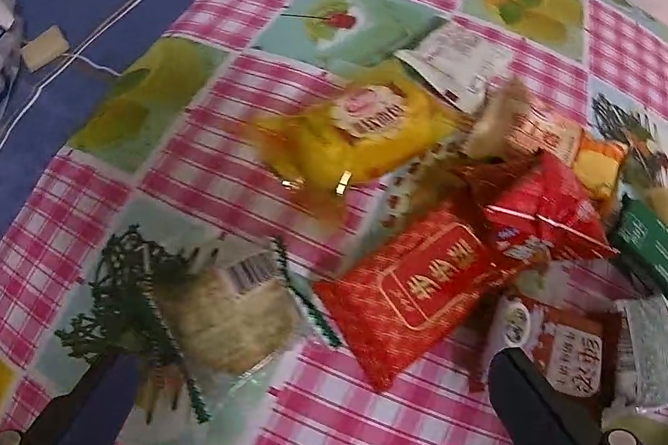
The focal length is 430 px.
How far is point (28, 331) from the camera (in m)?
0.189
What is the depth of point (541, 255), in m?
0.187
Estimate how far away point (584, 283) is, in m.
0.207
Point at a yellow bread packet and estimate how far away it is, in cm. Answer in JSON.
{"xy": [383, 118], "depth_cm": 20.0}
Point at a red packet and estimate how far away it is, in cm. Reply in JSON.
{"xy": [417, 287], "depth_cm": 19.5}
